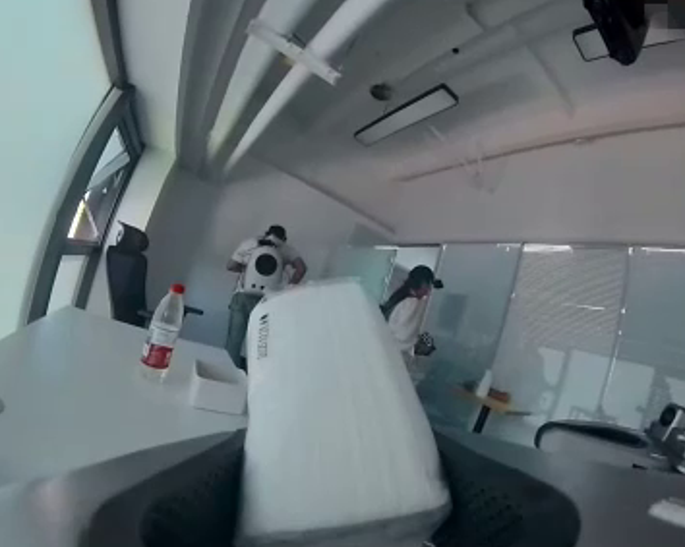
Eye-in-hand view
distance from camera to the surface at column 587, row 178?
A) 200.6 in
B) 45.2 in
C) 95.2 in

C

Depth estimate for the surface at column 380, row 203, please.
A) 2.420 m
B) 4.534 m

B

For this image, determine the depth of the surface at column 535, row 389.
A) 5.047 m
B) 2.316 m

B

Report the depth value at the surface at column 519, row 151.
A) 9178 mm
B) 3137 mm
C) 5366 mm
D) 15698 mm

B

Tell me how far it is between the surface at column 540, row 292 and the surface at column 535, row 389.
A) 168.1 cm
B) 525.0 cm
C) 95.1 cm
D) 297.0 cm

C

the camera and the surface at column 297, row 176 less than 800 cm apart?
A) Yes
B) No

A

